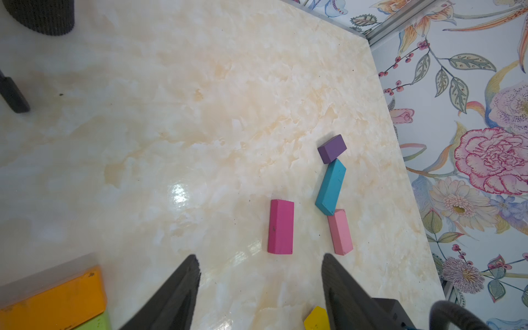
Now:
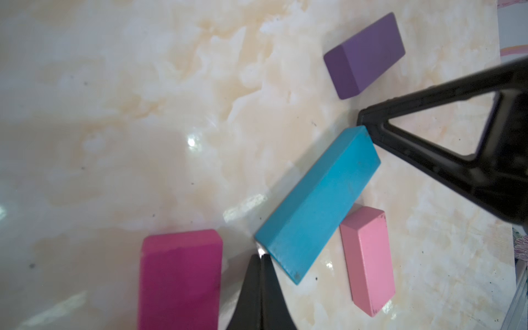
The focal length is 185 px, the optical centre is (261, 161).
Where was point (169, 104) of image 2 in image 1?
[277, 161]
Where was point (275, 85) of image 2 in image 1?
[303, 157]
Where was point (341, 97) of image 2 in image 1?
[324, 163]
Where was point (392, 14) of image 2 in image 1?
[340, 135]
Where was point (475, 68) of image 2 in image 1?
[385, 153]
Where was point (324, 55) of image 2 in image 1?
[317, 148]
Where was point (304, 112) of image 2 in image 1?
[312, 167]
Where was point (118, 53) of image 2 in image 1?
[267, 147]
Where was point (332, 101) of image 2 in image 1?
[321, 164]
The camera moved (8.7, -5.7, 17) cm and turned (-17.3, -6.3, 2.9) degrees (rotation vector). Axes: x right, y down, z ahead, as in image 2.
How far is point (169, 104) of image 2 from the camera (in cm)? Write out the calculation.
Match in image 1: (277, 161)
Lens distortion: small
With the camera's turn undone = (277, 161) rotated by (17.3, 6.3, -2.9) degrees = (298, 101)
Shift in x = 298 − 169 = 129 px
Pixels from centre = 298 − 261 = 37 px
Depth = (focal length × move right − pixels from centre × move ahead) / shift = (185 × 8.7 − 37 × 17) / 129 = (1609.5 − 629) / 129 = 980.5 / 129 = 7.6 cm
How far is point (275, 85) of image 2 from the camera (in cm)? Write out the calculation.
Match in image 1: (303, 157)
Lens distortion: small
With the camera's turn undone = (303, 157) rotated by (17.3, 6.3, -2.9) degrees = (327, 95)
Shift in x = 327 − 275 = 52 px
Pixels from centre = 327 − 261 = 66 px
Depth = (focal length × move right − pixels from centre × move ahead) / shift = (185 × 8.7 − 66 × 17) / 52 = (1609.5 − 1122) / 52 = 487.5 / 52 = 9.4 cm
